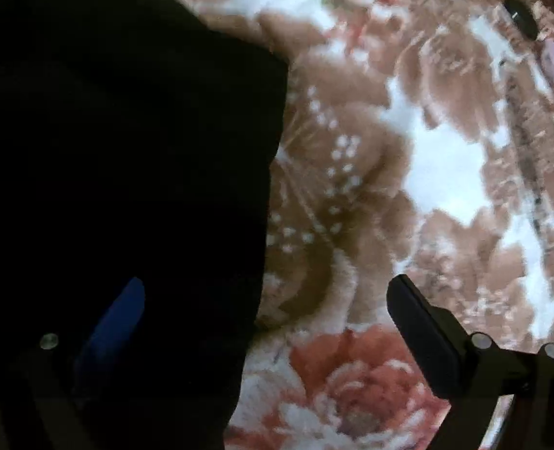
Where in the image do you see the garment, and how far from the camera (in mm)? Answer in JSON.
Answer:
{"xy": [114, 154], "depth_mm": 109}

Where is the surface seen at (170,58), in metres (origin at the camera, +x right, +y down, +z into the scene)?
(-0.052, -0.080, 0.122)

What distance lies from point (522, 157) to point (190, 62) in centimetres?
31.4

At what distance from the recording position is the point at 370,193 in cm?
16.0

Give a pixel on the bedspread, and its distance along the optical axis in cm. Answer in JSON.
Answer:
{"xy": [390, 174], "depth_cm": 16.6}

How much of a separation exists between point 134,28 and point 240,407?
20.1 cm

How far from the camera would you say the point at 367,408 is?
0.147 meters

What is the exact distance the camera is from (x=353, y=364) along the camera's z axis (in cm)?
14.7

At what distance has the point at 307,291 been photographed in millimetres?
141

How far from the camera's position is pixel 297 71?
0.517 ft

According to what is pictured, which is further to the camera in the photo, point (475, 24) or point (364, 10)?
point (475, 24)

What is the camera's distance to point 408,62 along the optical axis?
184 millimetres

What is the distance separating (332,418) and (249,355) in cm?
6.7

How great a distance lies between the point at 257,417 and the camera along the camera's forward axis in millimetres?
132

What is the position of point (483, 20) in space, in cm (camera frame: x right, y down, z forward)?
(26.5, -24.7, 23.8)

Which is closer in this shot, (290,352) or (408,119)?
(290,352)

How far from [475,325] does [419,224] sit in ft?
0.317

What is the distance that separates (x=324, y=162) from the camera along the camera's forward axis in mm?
157

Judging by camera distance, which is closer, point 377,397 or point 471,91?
point 377,397
